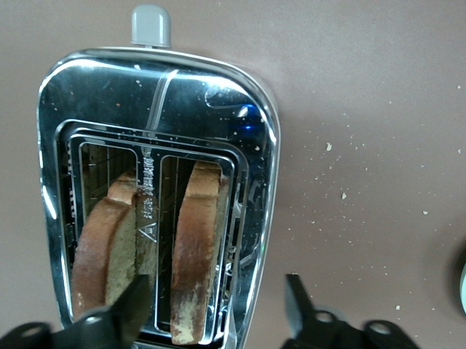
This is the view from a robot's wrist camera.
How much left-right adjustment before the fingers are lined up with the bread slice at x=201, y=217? Just about 7 mm to the left.
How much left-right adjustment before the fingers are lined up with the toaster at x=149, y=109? Just about 37 mm to the left.
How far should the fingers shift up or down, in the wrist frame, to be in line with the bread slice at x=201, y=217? 43 mm up.
